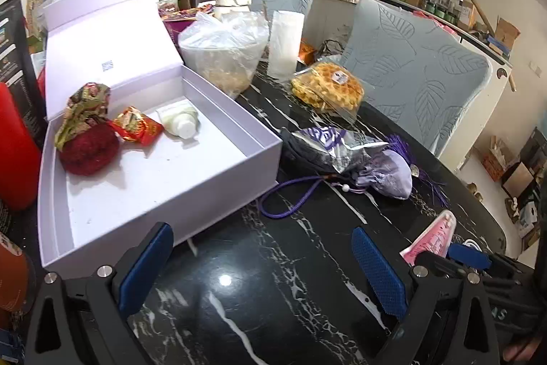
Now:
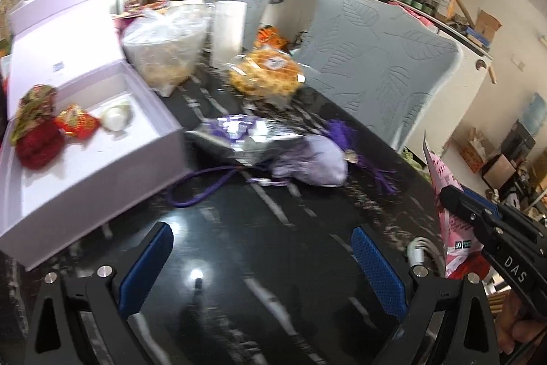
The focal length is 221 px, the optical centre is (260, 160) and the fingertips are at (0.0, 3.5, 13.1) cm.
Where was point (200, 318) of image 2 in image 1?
[309, 326]
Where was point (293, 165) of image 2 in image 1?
[372, 176]
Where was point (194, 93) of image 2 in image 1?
[257, 102]
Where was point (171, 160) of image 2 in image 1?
[268, 172]
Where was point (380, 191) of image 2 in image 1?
[434, 200]
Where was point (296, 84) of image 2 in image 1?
[359, 99]
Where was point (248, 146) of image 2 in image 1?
[340, 153]
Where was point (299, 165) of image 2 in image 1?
[377, 176]
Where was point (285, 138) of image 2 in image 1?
[373, 145]
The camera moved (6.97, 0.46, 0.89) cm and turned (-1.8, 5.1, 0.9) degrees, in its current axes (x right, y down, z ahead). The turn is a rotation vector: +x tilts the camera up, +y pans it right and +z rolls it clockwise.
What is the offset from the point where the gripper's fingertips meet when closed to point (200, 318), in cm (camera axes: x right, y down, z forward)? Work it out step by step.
In image 1: (309, 326)
Lens distortion: too large to triangulate
Depth ≈ 12.8 cm
Right of the camera ≈ -4.4 cm
Down from the camera ≈ 11.7 cm
Offset = (right, down, depth) − fingertips = (-4.4, 11.7, 12.8) − (0.0, 3.5, 13.1) = (-4.4, 8.2, -0.3) cm
Between the fingers? no
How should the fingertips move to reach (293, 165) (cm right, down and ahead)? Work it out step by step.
In image 1: (372, 176)
Lens distortion: too large to triangulate
Depth ≈ 21.2 cm
Right of the camera = (x − centre x) × depth / focal length = (293 − 260) × 21.2 / 221 = 3.2 cm
Down from the camera = (y − centre y) × depth / focal length = (165 − 160) × 21.2 / 221 = 0.5 cm
Offset = (right, down, depth) − fingertips = (3.2, 0.5, 21.2) − (0.0, 3.5, 13.1) = (3.2, -3.0, 8.1) cm
Between the fingers? no
